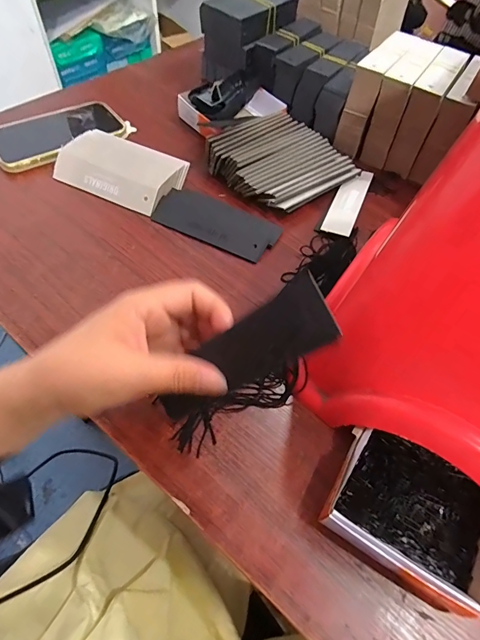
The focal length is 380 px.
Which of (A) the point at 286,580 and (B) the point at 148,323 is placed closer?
(B) the point at 148,323

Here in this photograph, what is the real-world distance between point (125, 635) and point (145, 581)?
0.164 ft

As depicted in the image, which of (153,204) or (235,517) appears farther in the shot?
(153,204)

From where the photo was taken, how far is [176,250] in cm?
39.8

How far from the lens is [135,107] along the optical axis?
20.84 inches

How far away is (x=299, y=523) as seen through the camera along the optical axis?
0.264 m

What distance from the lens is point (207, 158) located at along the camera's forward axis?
0.451 meters

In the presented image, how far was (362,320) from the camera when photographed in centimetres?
25.9

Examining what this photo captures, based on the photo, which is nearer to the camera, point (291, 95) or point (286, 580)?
point (286, 580)

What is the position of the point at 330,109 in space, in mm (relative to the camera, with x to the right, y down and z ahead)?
(113, -262, 479)

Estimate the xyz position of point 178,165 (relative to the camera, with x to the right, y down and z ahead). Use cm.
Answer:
(-6.9, -17.2, 42.8)

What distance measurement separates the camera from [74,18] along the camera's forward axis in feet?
4.033

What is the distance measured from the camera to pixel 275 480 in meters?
0.279

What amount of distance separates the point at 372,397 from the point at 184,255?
230 mm

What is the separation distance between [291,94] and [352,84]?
3.75 inches

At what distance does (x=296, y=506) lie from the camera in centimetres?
27.0

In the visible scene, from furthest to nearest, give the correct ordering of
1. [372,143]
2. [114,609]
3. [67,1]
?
[67,1] > [372,143] > [114,609]

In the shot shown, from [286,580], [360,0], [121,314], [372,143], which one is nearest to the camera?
[121,314]

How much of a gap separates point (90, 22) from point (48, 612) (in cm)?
154.6

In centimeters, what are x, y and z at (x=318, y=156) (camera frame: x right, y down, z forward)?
(9.4, -19.6, 46.1)

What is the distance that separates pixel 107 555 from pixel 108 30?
1.524 meters

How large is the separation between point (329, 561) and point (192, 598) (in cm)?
22.2

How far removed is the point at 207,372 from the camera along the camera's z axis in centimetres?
20.9
